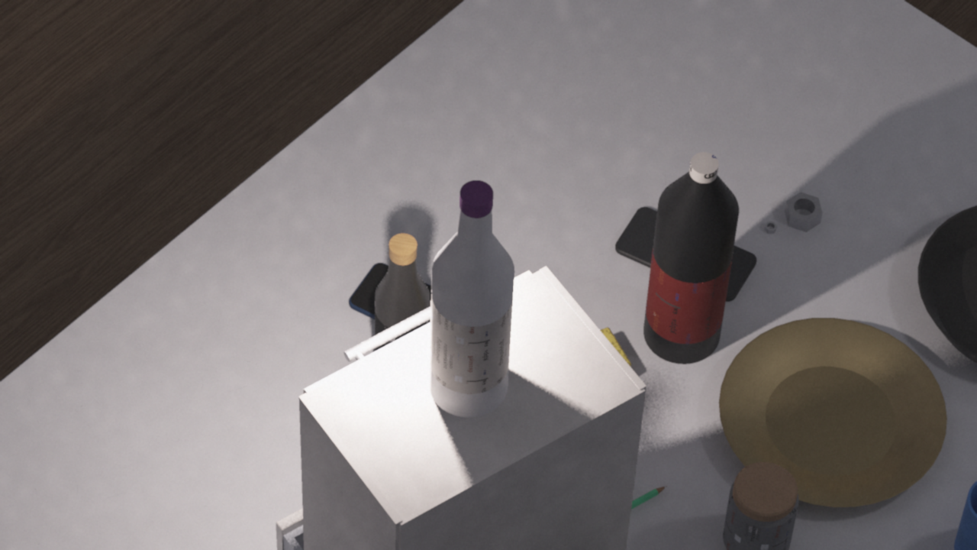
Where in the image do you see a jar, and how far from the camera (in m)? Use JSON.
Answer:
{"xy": [761, 509], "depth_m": 3.384}

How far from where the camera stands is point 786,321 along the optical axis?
144.06 inches

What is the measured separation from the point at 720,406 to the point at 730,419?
0.02 meters

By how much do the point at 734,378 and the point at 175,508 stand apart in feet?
2.10

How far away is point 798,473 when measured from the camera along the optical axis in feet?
11.57

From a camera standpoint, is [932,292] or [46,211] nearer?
[932,292]

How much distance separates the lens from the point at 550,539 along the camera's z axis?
3201 millimetres

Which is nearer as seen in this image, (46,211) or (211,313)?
(211,313)

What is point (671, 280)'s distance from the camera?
3504mm

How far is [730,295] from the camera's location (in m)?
3.67

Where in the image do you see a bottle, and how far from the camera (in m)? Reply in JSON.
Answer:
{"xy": [691, 264], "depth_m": 3.468}

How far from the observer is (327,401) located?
3069 millimetres

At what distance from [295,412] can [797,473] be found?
561 millimetres

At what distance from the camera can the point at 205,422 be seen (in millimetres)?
3555

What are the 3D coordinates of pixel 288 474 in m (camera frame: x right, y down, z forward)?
(-0.220, 0.220, 3.517)

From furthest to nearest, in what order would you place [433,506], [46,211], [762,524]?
[46,211], [762,524], [433,506]

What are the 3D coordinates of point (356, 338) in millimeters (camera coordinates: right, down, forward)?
(-150, 71, 3628)

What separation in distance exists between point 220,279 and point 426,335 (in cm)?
60.8

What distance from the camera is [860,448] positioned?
139.96 inches
